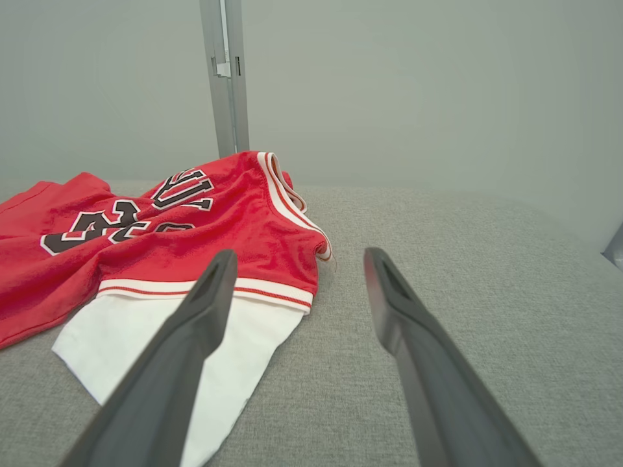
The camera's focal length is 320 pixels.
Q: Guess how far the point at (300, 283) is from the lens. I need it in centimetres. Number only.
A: 24.9
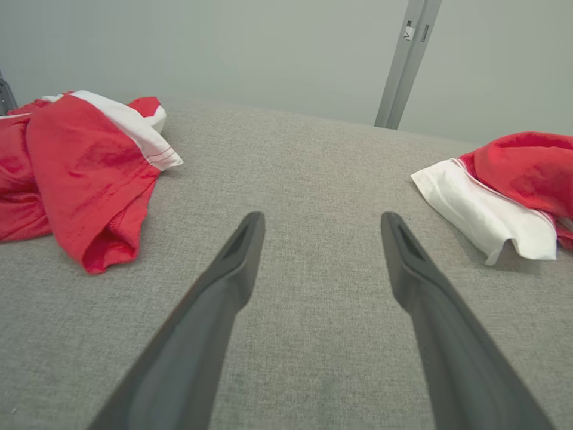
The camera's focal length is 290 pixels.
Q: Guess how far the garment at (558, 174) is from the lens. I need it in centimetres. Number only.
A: 21.9
